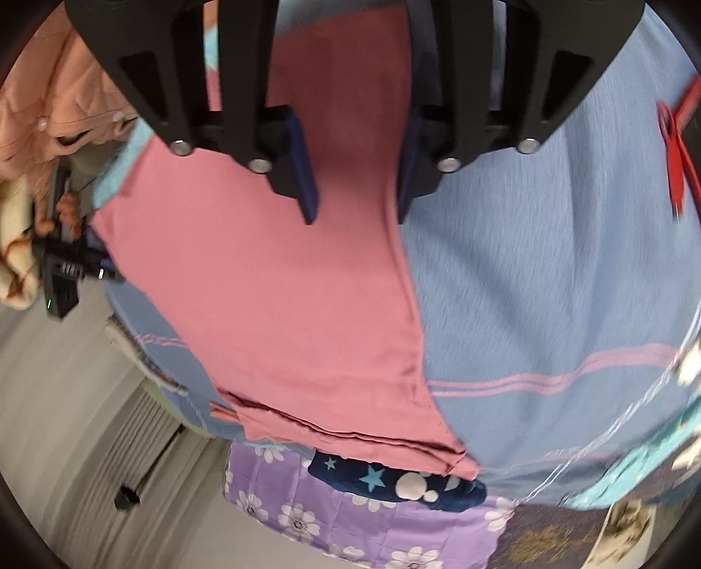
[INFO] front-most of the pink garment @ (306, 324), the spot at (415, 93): the spot at (415, 93)
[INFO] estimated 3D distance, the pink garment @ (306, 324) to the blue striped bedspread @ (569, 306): 6.9 inches
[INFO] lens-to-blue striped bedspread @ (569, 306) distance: 4.6 inches
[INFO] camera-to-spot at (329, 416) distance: 11.7 inches
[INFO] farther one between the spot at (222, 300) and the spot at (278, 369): the spot at (278, 369)
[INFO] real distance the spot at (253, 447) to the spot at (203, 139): 60.2 inches
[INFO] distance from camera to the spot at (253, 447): 46.6 inches
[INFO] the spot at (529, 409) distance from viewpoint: 7.4 inches
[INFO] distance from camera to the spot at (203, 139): 2.7 inches
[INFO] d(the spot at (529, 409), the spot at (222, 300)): 11.3 inches
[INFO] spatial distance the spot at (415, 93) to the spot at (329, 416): 12.6 inches
